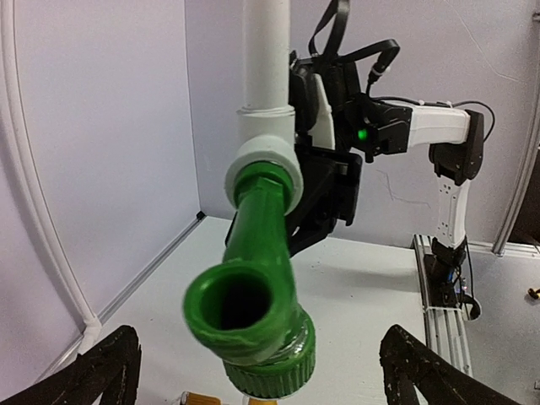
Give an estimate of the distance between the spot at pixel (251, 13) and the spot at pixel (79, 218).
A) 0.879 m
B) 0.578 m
B)
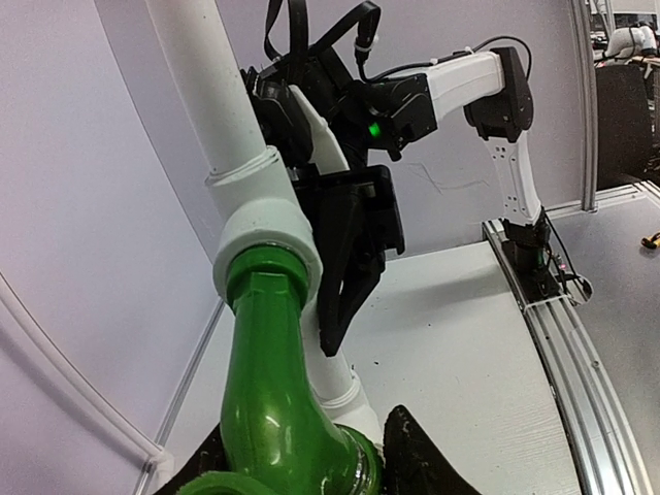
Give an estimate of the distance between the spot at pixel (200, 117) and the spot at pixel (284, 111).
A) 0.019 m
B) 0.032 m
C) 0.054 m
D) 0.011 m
C)
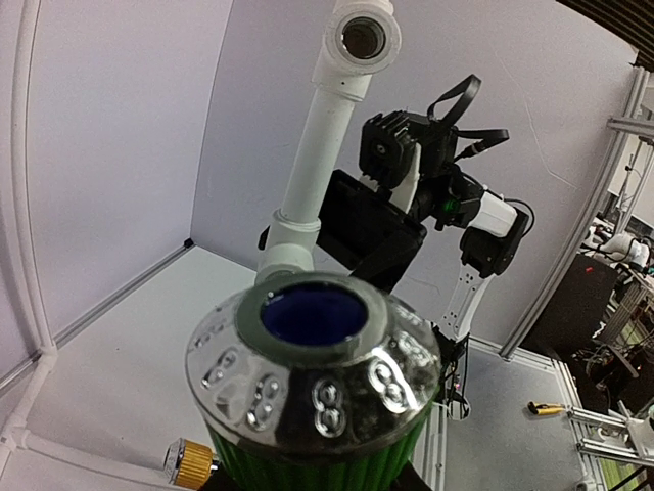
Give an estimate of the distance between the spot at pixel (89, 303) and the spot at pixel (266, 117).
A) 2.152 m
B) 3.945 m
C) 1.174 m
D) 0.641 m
D)
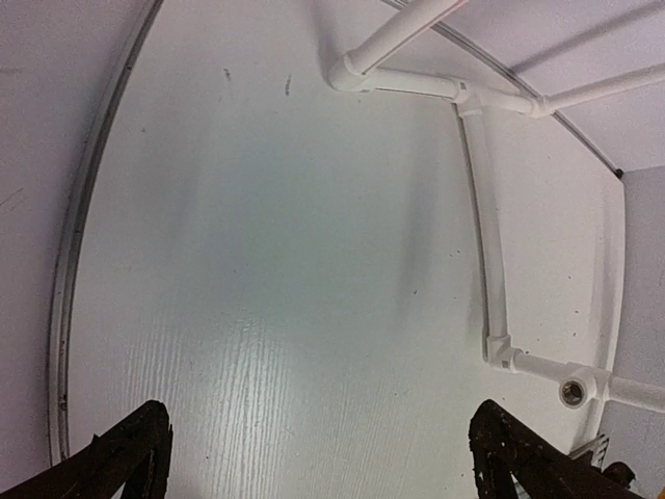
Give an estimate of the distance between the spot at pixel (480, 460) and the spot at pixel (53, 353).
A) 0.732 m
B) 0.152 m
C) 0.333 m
C)
